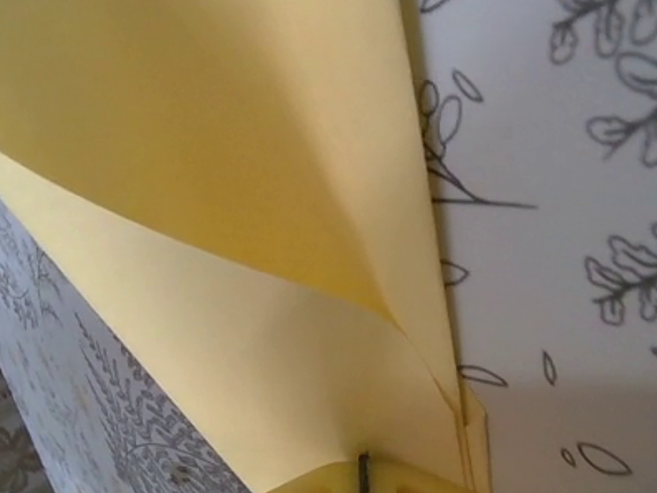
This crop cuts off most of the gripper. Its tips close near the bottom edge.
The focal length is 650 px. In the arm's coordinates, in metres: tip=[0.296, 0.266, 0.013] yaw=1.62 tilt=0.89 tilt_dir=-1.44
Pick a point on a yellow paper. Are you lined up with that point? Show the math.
Yellow paper: pixel (204, 130)
Spot straight below the gripper: (383, 480)
Offset right in the picture ≈ -0.015 m
Offset up in the picture ≈ 0.053 m
Picture right, in the arm's axes = (cos(yaw), sin(yaw)) = (cos(1.62), sin(1.62)) = (-0.049, 0.999)
Picture up, in the arm's axes = (-sin(yaw), cos(yaw)) = (-0.999, -0.049)
Move = offset right × picture right + offset up × picture up = -0.015 × (-0.049, 0.999) + 0.053 × (-0.999, -0.049) = (-0.052, -0.018) m
Target = tip + move = (0.296, 0.266) + (-0.052, -0.018) = (0.244, 0.248) m
Length of the move = √((-0.052)² + (-0.018)²) = 0.055 m
Lined up (within 0.02 m)? 0.055 ≥ 0.02, so no
